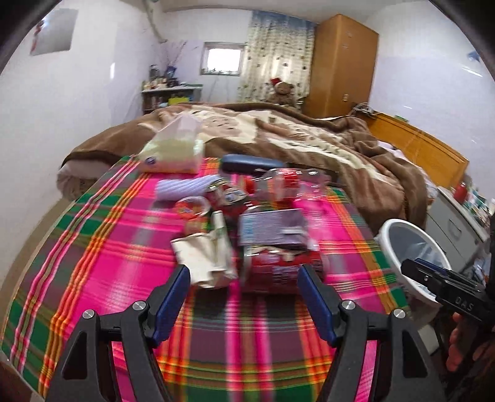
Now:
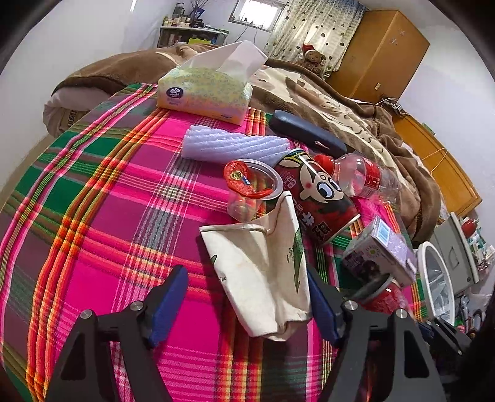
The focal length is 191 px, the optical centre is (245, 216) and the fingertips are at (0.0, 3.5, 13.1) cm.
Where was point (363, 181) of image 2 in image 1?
[279, 185]
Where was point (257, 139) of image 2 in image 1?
[197, 181]
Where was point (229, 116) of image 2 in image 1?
[188, 169]
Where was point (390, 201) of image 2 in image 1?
[330, 194]
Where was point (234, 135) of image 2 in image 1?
[185, 181]
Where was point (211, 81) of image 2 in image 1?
[172, 148]
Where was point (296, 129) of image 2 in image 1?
[239, 165]
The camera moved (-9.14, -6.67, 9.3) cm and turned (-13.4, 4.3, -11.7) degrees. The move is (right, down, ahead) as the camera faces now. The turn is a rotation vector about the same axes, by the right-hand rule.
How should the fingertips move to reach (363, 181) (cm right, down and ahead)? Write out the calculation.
Match in image 1: (279, 185)
Lens distortion: too large to triangulate
Depth by eye ≈ 19.9 cm
Right of the camera ≈ 14.5 cm
Down from the camera ≈ -4.4 cm
Offset = (right, down, depth) - fingertips = (14.5, -4.4, 19.9) - (0.0, 3.5, 13.1) = (14.5, -7.9, 6.8) cm
Between the fingers? no
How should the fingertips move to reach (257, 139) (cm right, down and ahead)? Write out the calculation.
Match in image 1: (197, 181)
Lens distortion: small
With the camera's turn undone = (197, 181) rotated by (13.4, -4.3, 11.7) degrees = (191, 119)
Disparity in x = 191 - 257 = -66 px
Pixels from centre = 191 - 245 = -54 px
Depth = (focal length × move right - pixels from centre × move ahead) / disparity = (191 × (-9.14) - (-54) × 9.3) / (-66) = (-1745.74 - (-502.2)) / (-66) = -1243.54 / (-66) = 18.8 cm
Right of the camera ≈ 1.2 cm
Down from the camera ≈ -8.1 cm
Offset = (right, down, depth) - fingertips = (1.2, -8.1, 18.8) - (0.0, 3.5, 13.1) = (1.2, -11.6, 5.7) cm
Between the fingers? no
